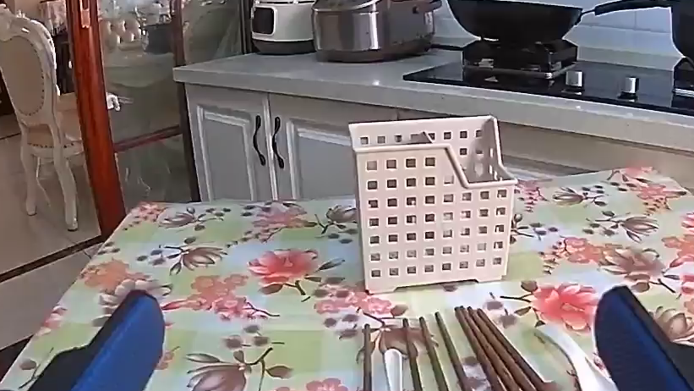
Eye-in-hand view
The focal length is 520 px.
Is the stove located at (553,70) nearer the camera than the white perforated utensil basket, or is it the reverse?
The nearer to the camera, of the stove located at (553,70) and the white perforated utensil basket, is the white perforated utensil basket.

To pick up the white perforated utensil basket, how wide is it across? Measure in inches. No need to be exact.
The span of the white perforated utensil basket from edge to edge is 6 inches.

